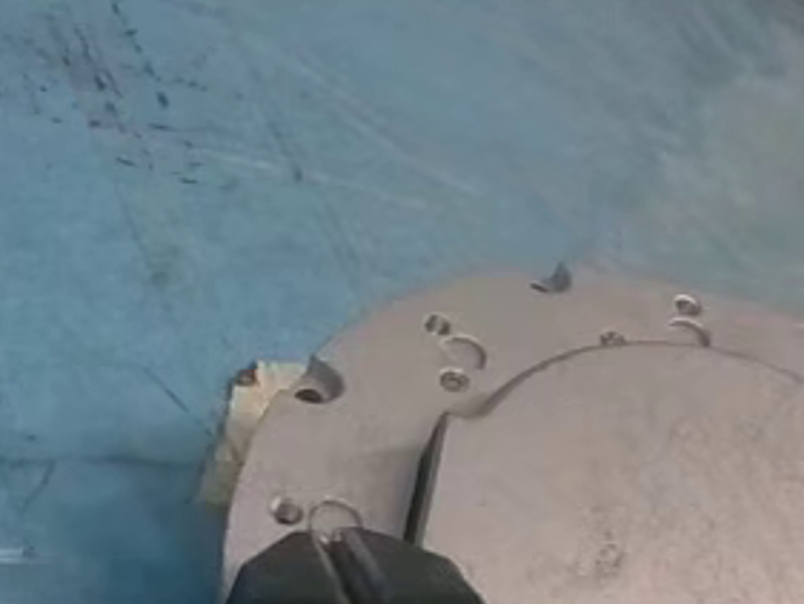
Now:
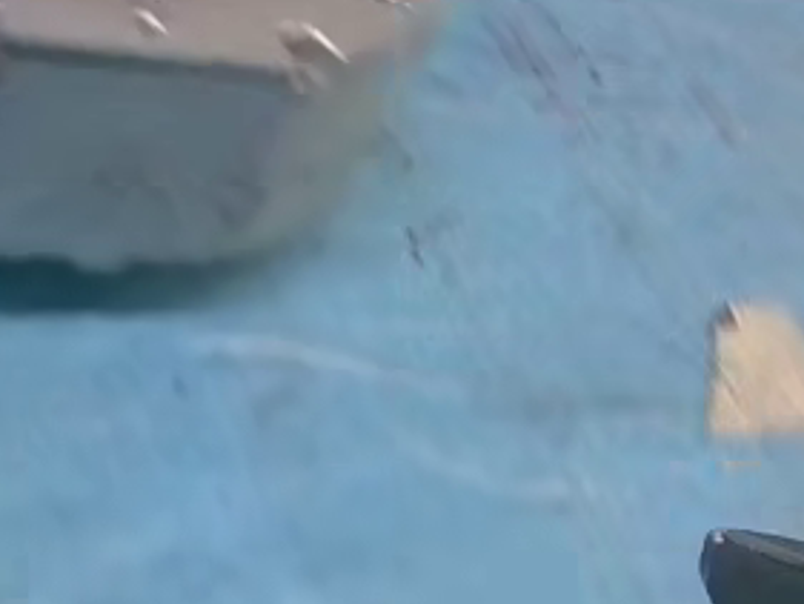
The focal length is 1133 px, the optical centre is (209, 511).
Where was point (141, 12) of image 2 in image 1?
moved
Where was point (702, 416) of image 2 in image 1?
[195, 481]
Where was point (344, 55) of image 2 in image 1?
moved
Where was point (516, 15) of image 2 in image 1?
[94, 20]
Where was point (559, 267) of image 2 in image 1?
[74, 300]
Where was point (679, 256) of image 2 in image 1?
[214, 301]
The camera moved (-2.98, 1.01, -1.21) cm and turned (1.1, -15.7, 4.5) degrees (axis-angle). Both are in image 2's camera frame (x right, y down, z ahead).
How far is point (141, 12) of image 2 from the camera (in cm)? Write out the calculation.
In image 1: it moved, so can't triangulate
Estimated depth ≈ 10.8 cm
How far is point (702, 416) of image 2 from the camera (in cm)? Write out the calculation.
In image 1: (195, 481)
Lens distortion: small
Corrected for the turn = (195, 481) rotated by (-1.1, 15.7, -4.5) degrees = (510, 491)
Disparity in x = 510 - 702 = -192 px
Pixels from centre = 510 - 209 = 301 px
Depth = (focal length · move right - pixels from centre · move ahead) / disparity = (1133 · (-2.98) - 301 · (-1.21)) / (-192) = (-3376.34 - (-364.21)) / (-192) = -3012.13 / (-192) = 15.7 cm
